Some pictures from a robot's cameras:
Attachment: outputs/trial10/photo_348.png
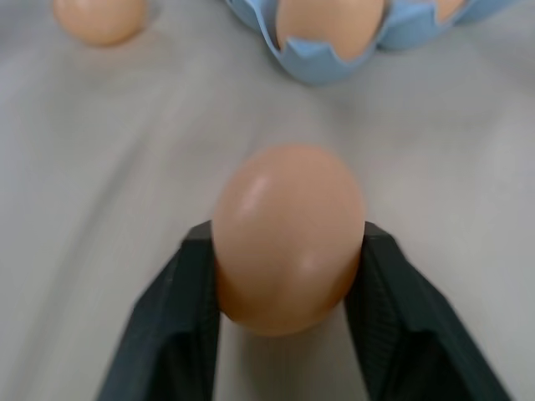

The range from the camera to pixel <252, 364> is 3.3 inches.
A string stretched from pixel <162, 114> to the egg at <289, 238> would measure 4.4 inches.
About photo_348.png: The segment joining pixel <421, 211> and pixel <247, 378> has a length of 2.9 inches.
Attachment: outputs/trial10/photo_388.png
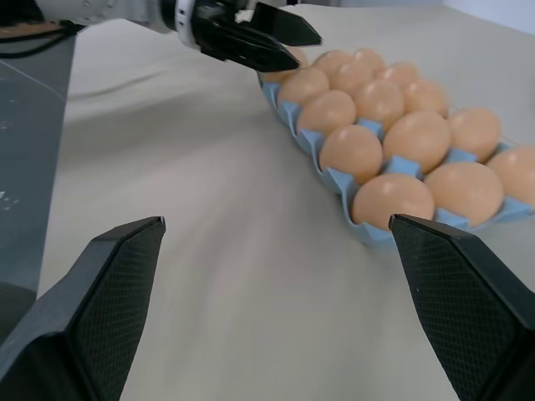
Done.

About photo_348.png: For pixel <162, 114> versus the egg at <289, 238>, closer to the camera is the egg at <289, 238>.
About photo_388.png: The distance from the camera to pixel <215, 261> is 7.4 inches.
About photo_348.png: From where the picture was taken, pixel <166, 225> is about 4.7 inches away.
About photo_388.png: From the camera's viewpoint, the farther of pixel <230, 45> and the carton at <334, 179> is pixel <230, 45>.
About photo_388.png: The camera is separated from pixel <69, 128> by 11.3 inches.
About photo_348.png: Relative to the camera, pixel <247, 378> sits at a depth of 3.3 inches.
